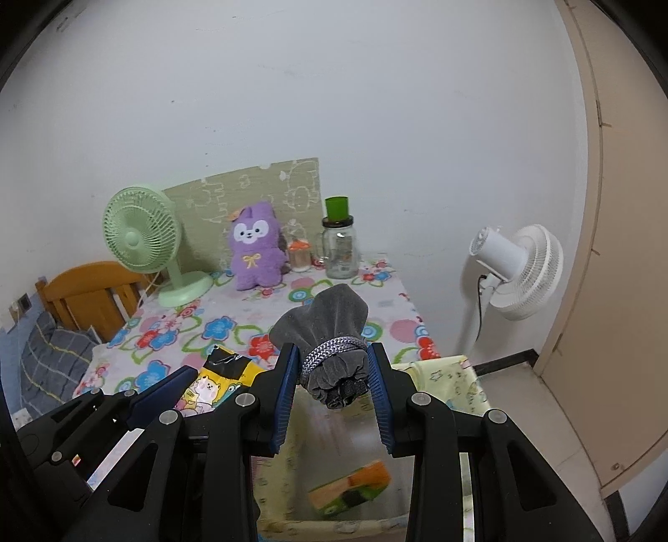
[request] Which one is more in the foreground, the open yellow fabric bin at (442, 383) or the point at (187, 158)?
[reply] The open yellow fabric bin at (442, 383).
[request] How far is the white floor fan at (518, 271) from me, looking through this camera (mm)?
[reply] 561 millimeters.
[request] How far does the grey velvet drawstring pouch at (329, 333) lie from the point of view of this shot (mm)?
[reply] 120 millimeters.
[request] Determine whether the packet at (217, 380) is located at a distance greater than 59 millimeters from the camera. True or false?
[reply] True.
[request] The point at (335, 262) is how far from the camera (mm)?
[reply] 592 millimeters.
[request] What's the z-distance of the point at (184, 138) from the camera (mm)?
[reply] 539 millimeters.
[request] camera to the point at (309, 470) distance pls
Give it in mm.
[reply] 225 millimeters.
